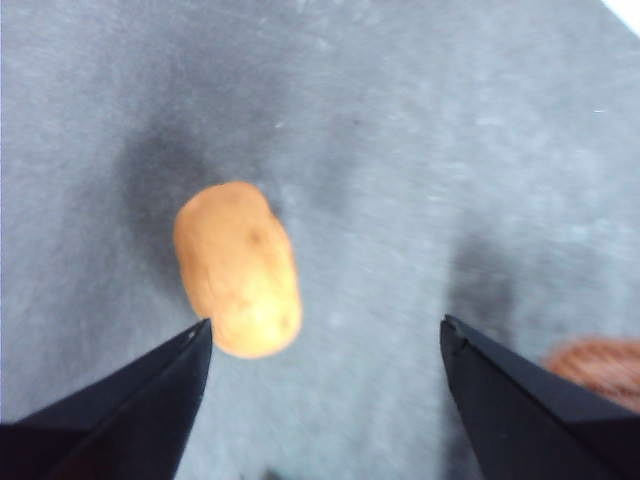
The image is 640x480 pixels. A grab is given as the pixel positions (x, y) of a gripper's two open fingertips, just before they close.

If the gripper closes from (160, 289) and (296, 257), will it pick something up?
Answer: Yes

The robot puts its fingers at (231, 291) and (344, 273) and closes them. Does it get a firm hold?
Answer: No

